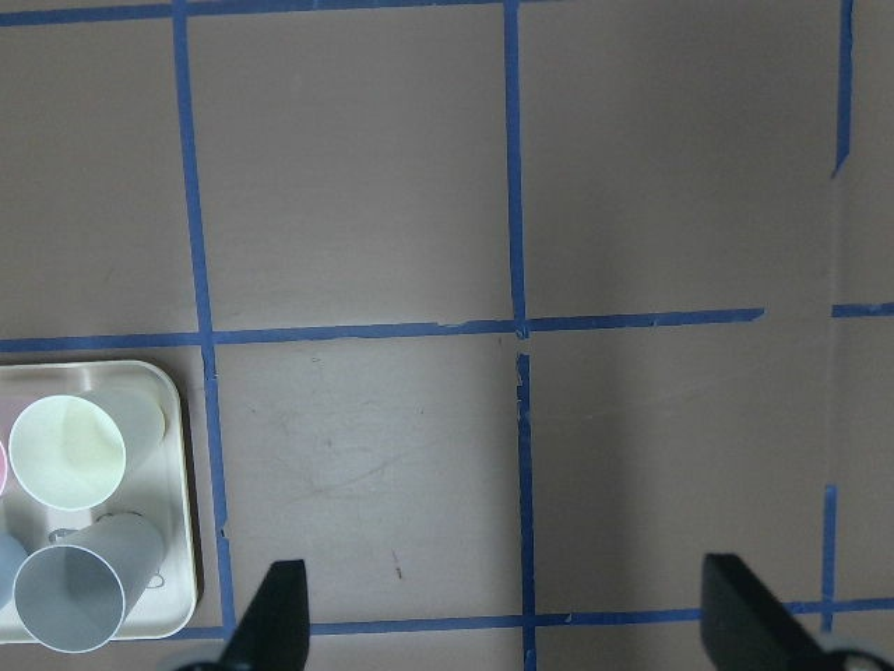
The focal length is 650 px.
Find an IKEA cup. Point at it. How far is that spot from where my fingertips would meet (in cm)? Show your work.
Where the fingertips would meet: at (500, 570), depth ~ 16.0 cm
IKEA cup: at (78, 586), depth ~ 45.9 cm
Forward = object depth - fingertip depth = 45.9 - 16.0 = 29.9 cm
Right of the fingertips ~ -27.9 cm
Down from the fingertips ~ 12.1 cm
Distance = sqrt(forward**2 + right**2 + down**2) = sqrt(29.9**2 + (-27.9)**2 + 12.1**2) = 42.6 cm
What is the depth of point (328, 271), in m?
0.487
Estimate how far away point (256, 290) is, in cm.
48.8
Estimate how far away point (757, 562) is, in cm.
51.6
